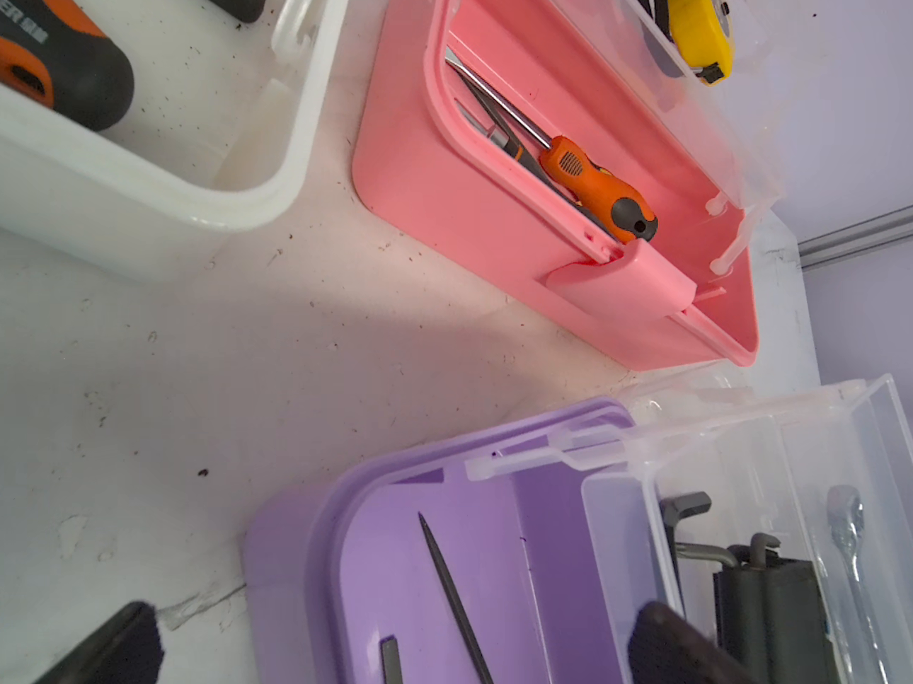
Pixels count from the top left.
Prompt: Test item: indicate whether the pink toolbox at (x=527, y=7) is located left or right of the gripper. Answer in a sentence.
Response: That's right.

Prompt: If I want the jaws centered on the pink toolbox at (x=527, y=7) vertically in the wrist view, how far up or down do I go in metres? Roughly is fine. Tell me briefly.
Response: 0.13 m up in the tool frame.

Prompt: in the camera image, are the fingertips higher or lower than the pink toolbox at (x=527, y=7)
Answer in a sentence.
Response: In the camera image, the fingertips appear lower than the pink toolbox at (x=527, y=7).

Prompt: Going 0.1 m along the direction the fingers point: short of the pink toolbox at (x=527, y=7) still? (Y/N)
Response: Y.

